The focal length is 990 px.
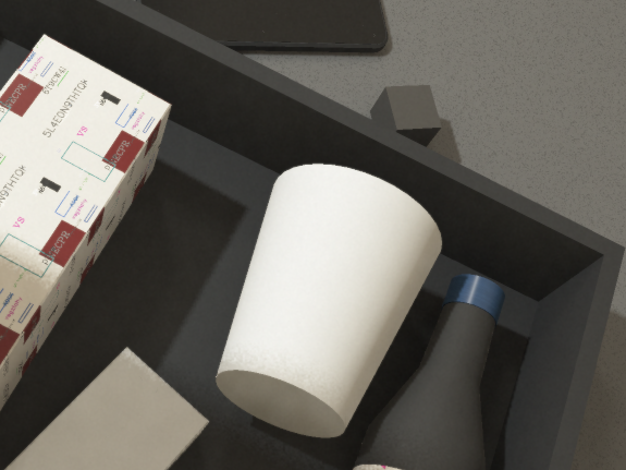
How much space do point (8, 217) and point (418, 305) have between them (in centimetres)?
22.9

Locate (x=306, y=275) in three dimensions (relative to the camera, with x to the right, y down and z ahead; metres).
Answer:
(-0.003, 0.018, 0.449)

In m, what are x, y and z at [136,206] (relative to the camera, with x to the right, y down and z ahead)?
(-0.093, -0.015, 0.528)

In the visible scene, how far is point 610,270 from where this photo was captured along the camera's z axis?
50.6 centimetres

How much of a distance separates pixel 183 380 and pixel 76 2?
7.65 inches

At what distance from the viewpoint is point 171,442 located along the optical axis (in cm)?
45.2

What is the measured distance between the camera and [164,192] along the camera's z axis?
53.5 cm

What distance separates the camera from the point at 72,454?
43.8 cm

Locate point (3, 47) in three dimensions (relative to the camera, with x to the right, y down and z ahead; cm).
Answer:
(-16.8, -10.2, 54.3)

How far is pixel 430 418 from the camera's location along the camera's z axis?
0.465 m

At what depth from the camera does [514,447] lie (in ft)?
1.657

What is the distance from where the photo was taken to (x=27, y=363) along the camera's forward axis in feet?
1.547

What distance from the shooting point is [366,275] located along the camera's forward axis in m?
0.453

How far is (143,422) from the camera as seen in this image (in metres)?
0.452
